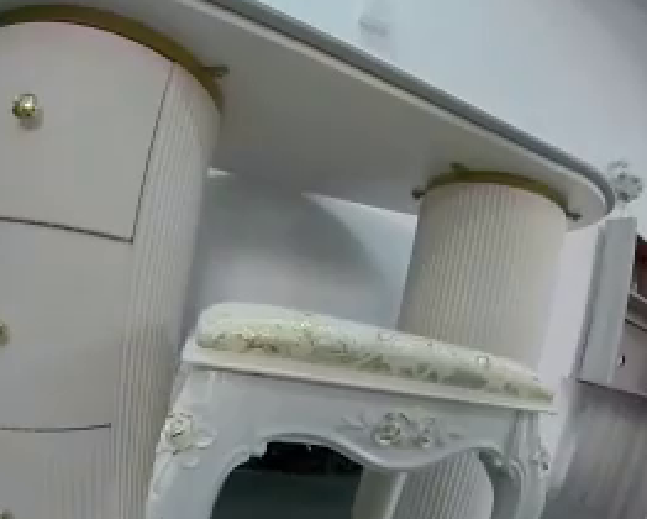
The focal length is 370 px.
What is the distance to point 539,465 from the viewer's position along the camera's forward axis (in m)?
0.277

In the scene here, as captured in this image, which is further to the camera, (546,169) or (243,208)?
(243,208)

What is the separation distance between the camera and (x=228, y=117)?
0.607 metres

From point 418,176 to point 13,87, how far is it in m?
0.606

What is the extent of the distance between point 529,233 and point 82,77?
636 millimetres

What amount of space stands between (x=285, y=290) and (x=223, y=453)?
852 millimetres

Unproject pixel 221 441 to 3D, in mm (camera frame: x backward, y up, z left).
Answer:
(-216, -115, 68)

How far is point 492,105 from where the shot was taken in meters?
1.374

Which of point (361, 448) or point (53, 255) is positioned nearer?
point (361, 448)

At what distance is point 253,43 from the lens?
0.419 metres

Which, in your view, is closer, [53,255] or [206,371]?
[206,371]

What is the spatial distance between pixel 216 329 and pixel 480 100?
4.761ft

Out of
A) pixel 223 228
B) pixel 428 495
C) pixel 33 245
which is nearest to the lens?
pixel 33 245

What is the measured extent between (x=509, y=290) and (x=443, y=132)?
0.265 m

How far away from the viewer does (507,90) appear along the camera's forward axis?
1.405 metres

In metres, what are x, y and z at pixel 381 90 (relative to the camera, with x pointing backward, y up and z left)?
(-0.468, 0.210, -0.070)

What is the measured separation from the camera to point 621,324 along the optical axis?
1.190 metres

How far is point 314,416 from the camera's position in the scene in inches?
9.53

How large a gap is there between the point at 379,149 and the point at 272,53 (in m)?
0.254

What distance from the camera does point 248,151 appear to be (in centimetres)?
72.8

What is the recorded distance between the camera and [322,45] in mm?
426

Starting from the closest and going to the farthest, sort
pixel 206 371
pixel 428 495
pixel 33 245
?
pixel 206 371
pixel 33 245
pixel 428 495

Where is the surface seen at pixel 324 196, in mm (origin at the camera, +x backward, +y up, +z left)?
(-944, 155, -3)
